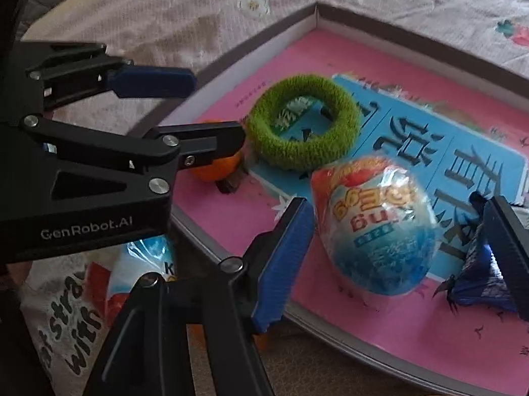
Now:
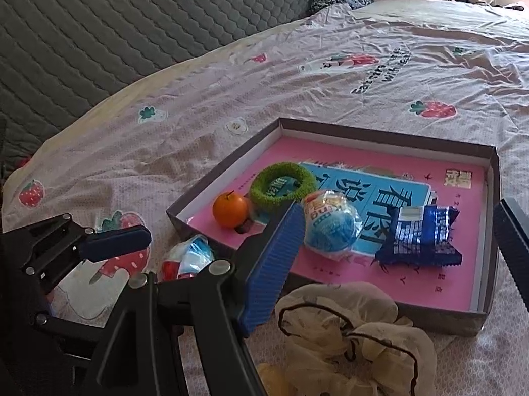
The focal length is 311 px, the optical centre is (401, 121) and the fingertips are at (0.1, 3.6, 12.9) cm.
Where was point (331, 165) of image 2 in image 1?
[384, 88]
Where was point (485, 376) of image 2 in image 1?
out of view
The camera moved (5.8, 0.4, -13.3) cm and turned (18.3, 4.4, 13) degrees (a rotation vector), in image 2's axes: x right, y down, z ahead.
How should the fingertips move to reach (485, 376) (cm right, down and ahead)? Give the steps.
Match in image 1: out of view, so can't triangulate
Estimated depth ≈ 15.2 cm
Right of the camera ≈ 5.7 cm
Down from the camera ≈ 17.4 cm
From the fingertips = (right, down, depth) − fingertips = (5.7, 17.4, 15.2) − (0.1, 3.6, 12.9) = (5.6, 13.8, 2.3) cm
Would the fingertips close on that exact spot? no
